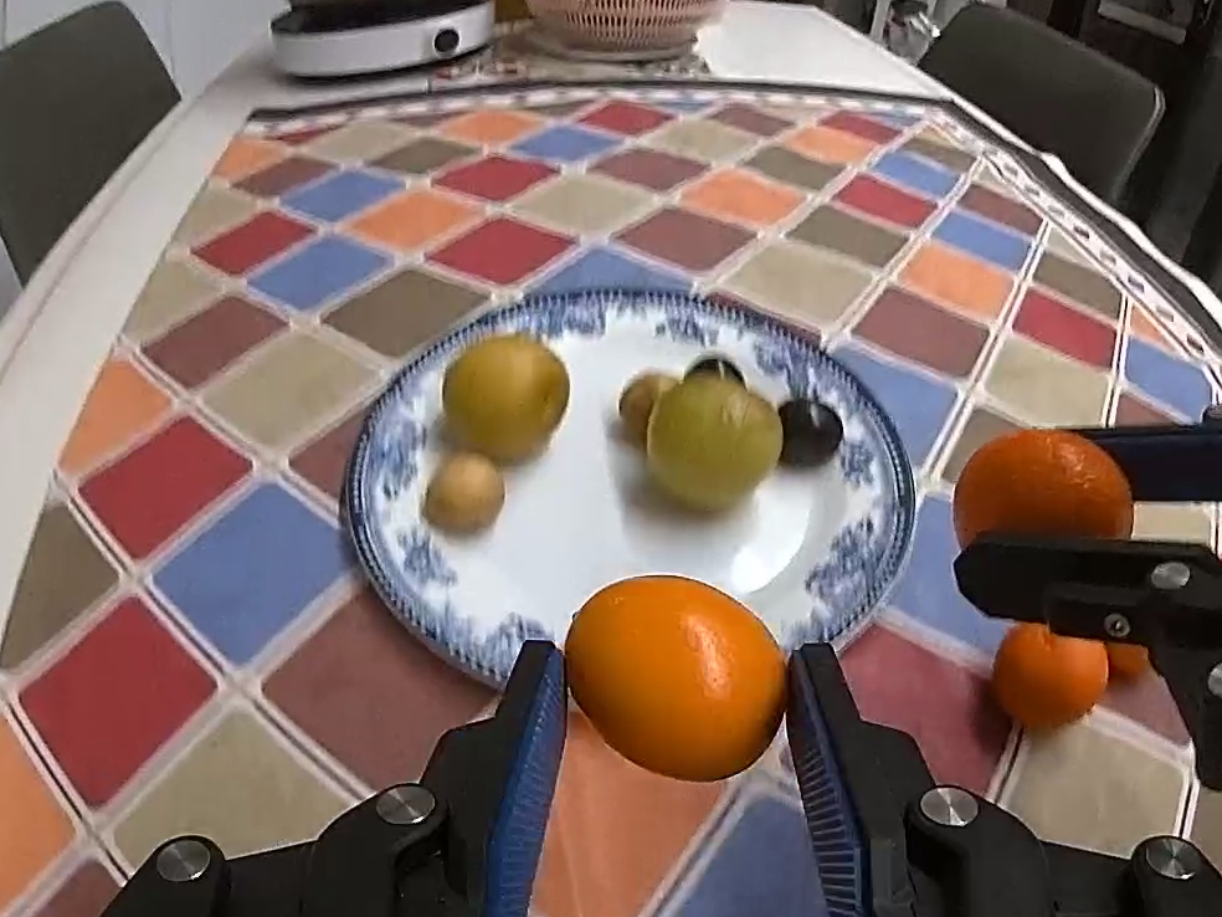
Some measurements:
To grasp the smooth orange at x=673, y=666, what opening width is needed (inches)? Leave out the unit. 1.4
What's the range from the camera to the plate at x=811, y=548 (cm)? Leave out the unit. 27.5
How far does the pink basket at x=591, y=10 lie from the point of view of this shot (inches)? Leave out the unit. 25.2
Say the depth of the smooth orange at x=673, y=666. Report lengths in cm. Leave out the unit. 10.6
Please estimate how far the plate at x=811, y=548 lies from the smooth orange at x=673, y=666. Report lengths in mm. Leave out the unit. 176
